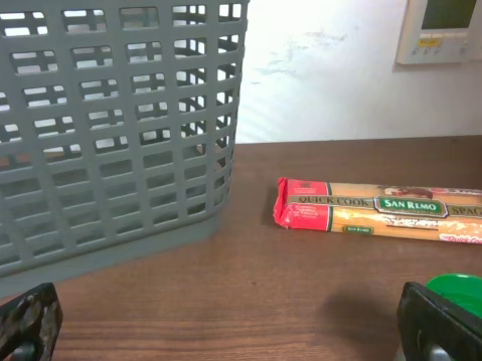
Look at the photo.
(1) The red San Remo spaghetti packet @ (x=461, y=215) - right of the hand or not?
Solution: yes
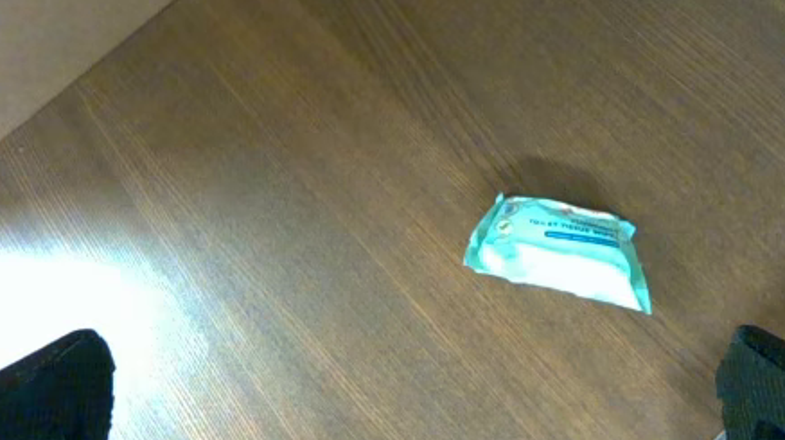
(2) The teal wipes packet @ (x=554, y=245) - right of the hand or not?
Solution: yes
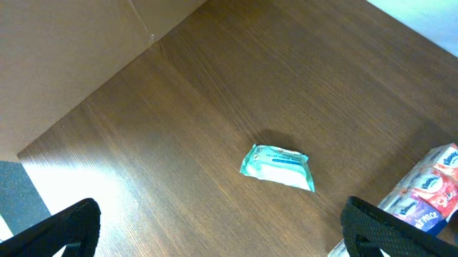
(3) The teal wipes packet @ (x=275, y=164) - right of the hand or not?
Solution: yes
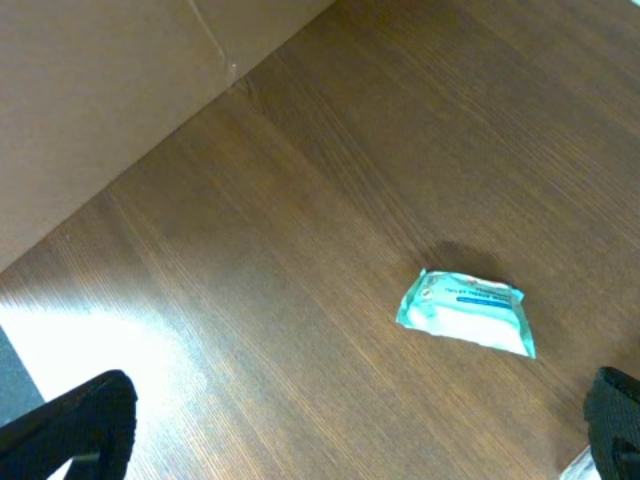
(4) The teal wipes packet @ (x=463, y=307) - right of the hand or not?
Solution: yes
